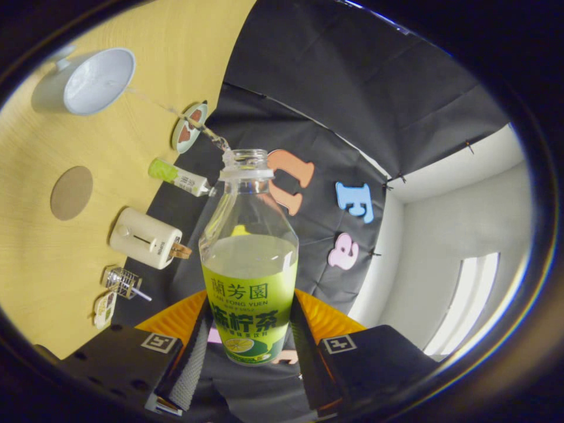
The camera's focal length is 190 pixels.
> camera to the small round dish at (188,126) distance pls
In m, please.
approx. 0.549 metres
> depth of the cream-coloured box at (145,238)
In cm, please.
approx. 38.7 centimetres
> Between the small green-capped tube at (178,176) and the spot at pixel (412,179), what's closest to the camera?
the small green-capped tube at (178,176)
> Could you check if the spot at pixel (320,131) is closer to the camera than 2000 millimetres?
yes
